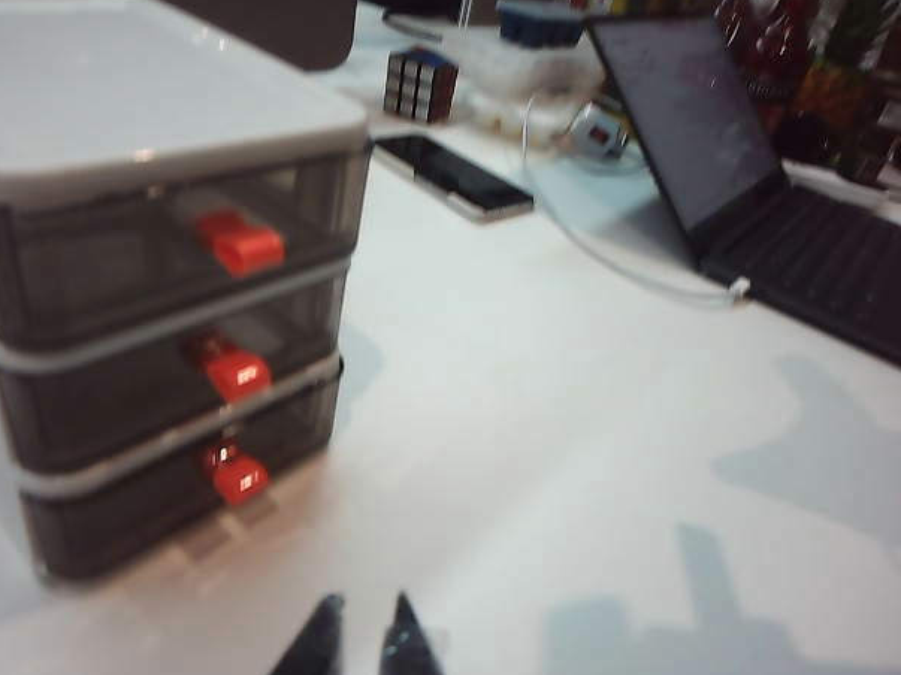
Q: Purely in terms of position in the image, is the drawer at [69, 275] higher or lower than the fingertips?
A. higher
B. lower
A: A.
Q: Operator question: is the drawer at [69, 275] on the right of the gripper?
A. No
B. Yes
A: A.
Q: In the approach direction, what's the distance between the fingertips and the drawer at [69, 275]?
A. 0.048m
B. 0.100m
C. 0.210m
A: B.
